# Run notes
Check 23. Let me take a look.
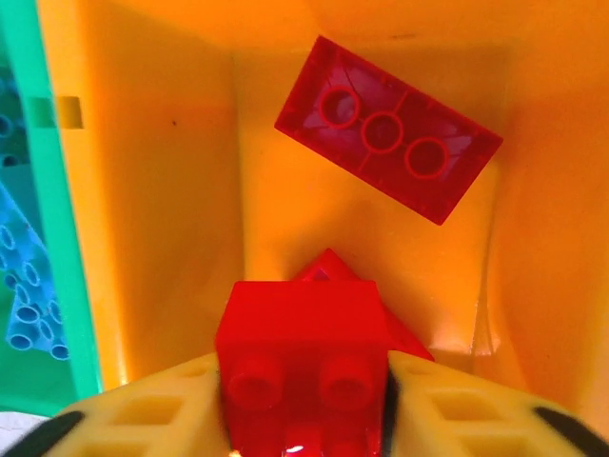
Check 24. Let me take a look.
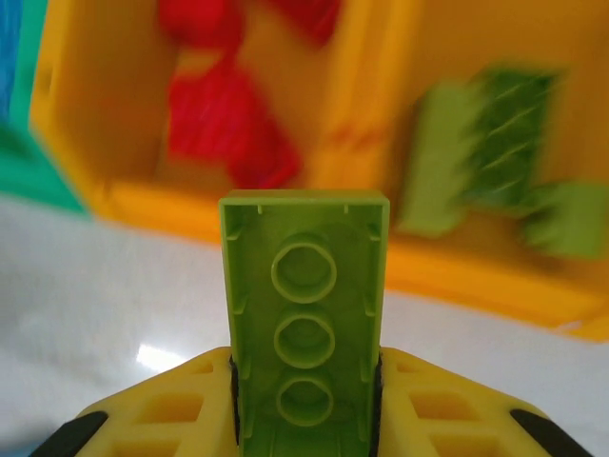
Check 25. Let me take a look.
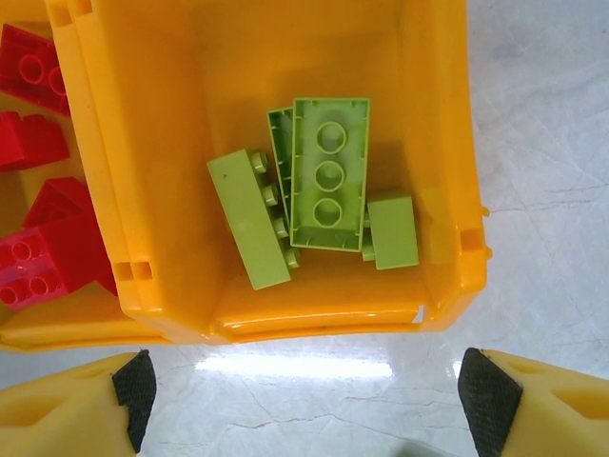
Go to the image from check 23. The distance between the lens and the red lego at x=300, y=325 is 73mm.
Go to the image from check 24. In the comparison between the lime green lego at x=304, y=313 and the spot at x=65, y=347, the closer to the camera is the lime green lego at x=304, y=313.
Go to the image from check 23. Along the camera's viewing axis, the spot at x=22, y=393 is 172mm out.
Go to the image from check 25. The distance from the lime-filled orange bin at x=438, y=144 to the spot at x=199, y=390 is 210mm.
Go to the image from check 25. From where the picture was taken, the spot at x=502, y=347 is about 206mm away.
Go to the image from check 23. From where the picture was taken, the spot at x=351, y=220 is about 148mm away.
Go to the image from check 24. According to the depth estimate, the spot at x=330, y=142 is 124mm from the camera.
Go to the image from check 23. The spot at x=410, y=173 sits 119mm from the camera.
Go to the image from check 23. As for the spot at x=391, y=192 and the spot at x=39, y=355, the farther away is the spot at x=39, y=355.
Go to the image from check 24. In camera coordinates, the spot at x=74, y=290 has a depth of 232mm.
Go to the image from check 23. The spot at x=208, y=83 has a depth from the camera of 124mm.
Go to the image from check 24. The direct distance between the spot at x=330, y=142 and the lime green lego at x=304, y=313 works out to 67mm.
